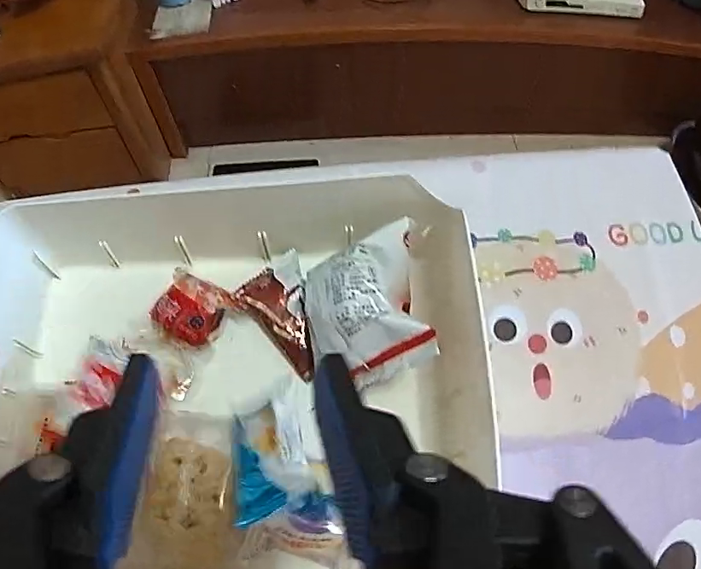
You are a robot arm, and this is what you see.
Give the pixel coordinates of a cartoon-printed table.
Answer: column 617, row 414
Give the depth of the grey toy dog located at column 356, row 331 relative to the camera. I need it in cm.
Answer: I can't answer that: there isn't a grey toy dog in the photo.
